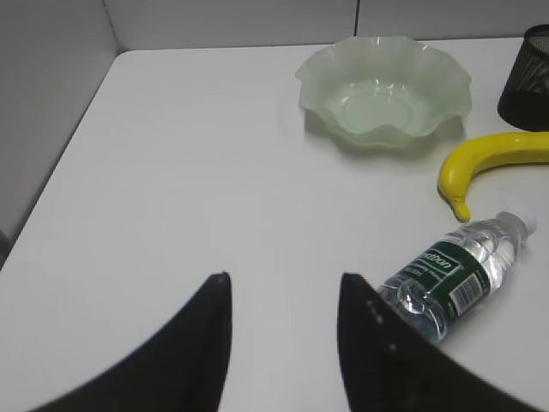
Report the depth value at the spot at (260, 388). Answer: approx. 33.6 centimetres
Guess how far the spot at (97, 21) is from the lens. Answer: approx. 63.6 centimetres
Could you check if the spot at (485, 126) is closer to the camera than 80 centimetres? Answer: yep
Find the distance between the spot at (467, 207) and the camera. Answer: approx. 44.2 centimetres
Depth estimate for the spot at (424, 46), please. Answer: approx. 57.0 centimetres
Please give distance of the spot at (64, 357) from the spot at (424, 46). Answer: approx. 54.6 centimetres
